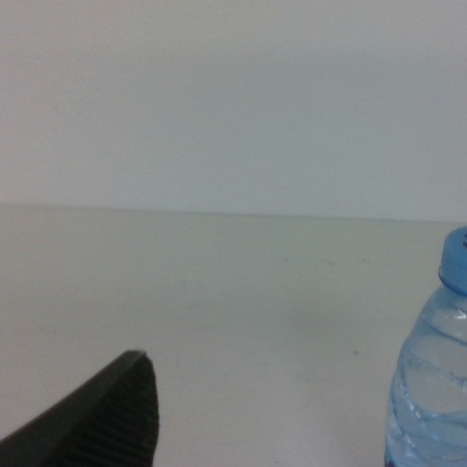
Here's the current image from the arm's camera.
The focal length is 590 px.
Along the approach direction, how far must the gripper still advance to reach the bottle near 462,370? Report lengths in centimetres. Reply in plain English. 7.6 centimeters.
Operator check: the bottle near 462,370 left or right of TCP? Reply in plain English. Right, I think.
